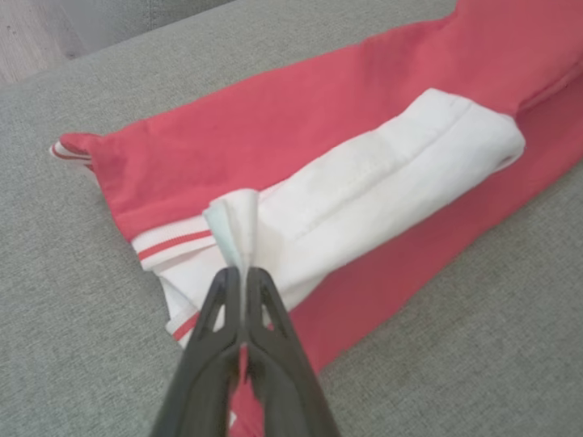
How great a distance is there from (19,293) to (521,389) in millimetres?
219

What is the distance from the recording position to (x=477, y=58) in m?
0.242

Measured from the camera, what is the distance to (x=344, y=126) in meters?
0.214

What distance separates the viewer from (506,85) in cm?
22.6

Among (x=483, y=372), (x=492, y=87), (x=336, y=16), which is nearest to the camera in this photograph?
(x=483, y=372)

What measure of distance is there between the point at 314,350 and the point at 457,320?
0.212 ft

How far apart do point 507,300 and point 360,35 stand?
0.633ft

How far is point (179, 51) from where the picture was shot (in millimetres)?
266

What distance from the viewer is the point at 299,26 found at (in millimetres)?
287

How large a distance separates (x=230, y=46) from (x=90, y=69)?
94 millimetres

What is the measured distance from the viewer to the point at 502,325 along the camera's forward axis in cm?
17.6

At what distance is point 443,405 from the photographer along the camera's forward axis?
0.157m

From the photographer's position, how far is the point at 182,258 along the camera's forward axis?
0.534ft

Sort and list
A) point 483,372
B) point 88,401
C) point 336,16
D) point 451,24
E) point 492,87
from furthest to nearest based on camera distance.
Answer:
1. point 336,16
2. point 451,24
3. point 492,87
4. point 483,372
5. point 88,401

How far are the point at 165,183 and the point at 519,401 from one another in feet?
0.576

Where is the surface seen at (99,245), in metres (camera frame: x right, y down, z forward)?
(-0.092, 0.013, 0.180)

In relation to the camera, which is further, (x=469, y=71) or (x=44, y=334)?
(x=469, y=71)

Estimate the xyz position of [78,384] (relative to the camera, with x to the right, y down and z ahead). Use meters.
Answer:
(-0.086, 0.067, 0.146)

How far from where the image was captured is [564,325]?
180 mm

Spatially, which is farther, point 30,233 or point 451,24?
point 451,24

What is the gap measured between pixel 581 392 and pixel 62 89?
1.026 feet

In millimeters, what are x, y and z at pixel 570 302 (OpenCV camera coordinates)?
(123, 38, 186)

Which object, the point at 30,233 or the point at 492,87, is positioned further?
the point at 492,87
